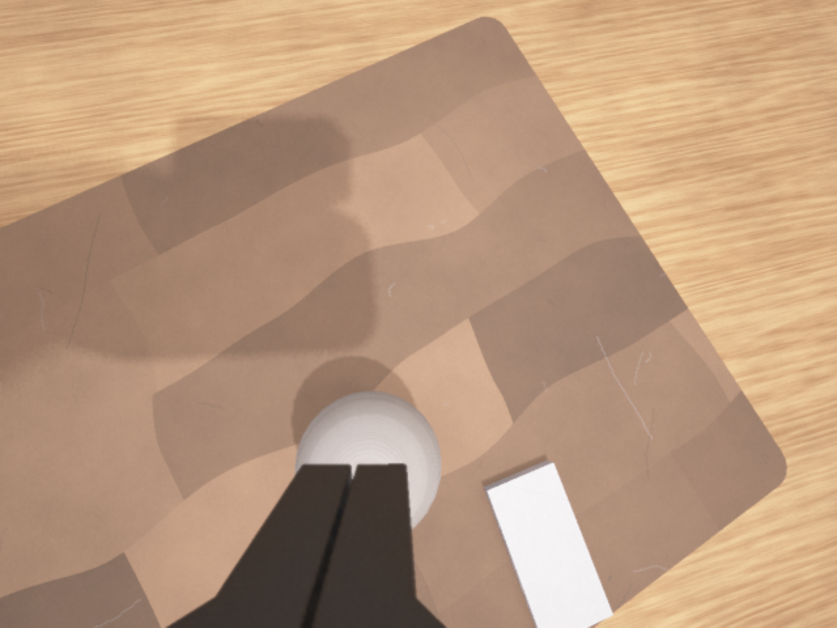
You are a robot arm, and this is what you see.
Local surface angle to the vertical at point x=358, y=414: 40°
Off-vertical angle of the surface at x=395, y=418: 39°
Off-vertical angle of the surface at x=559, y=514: 90°
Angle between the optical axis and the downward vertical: 10°
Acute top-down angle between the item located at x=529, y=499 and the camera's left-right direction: 70°
